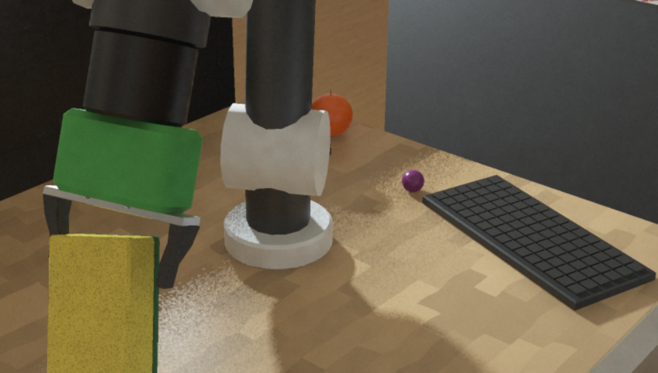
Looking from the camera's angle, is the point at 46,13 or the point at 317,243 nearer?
the point at 317,243

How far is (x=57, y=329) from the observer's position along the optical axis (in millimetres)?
704

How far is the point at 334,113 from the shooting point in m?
1.548

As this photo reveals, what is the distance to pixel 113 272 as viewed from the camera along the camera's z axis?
0.686 m

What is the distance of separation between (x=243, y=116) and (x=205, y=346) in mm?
280

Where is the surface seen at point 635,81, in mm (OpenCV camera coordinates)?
(512, -176, 1690)

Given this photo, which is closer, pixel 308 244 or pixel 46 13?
pixel 308 244

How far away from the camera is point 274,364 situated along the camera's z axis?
1.071 m

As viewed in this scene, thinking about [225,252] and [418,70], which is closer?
[225,252]

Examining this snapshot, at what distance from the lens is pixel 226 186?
4.030ft

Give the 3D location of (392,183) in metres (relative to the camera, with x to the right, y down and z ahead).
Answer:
(0.091, -0.005, 1.447)

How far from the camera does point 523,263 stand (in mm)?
1228

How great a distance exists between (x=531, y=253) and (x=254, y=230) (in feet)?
1.126

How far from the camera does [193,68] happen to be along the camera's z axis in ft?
2.289

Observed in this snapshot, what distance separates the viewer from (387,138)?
1.581 metres

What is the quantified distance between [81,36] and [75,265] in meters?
0.894

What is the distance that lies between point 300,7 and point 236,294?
0.342 meters
